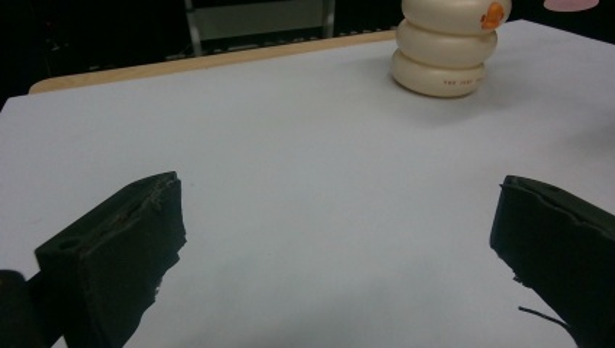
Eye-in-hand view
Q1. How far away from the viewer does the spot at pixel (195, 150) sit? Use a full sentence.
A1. The distance between the lens and the spot at pixel (195, 150) is 260 millimeters.

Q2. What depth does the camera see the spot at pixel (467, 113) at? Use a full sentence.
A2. Judging by eye, the spot at pixel (467, 113) is 317 millimeters from the camera.

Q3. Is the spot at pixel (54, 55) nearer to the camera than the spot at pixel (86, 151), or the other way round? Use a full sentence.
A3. Between the spot at pixel (86, 151) and the spot at pixel (54, 55), the one more in the foreground is the spot at pixel (86, 151).

